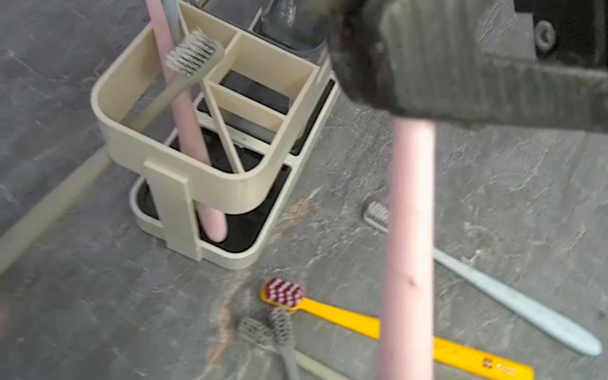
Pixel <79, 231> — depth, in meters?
~0.313 m.

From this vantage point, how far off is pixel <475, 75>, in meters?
~0.066 m.

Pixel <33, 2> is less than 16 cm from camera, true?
No.

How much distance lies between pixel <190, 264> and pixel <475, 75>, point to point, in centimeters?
~26.6 cm.

